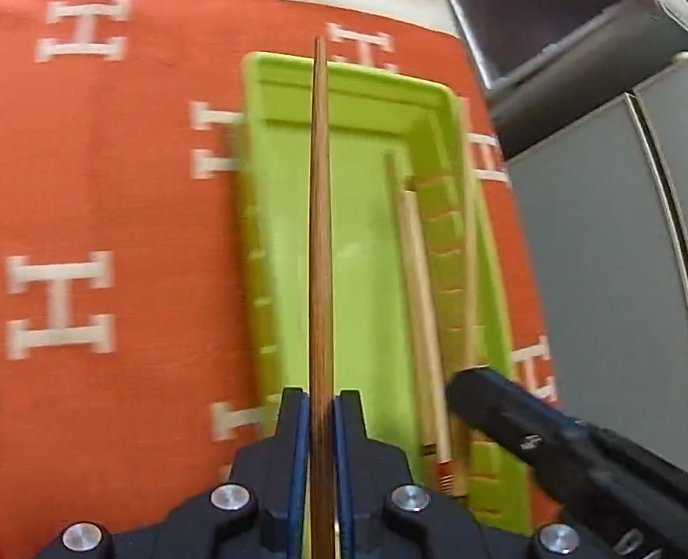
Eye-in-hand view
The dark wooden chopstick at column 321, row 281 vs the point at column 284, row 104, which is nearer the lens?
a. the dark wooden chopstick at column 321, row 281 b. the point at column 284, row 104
a.

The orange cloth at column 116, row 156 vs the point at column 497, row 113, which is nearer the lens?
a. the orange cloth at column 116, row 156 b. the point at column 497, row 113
a.

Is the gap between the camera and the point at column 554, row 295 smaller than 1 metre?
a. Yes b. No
a.

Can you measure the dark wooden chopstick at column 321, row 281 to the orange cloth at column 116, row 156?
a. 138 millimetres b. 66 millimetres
a.

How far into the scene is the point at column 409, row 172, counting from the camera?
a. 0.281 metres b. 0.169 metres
a.

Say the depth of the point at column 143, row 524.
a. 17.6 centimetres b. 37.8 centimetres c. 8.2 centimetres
a.

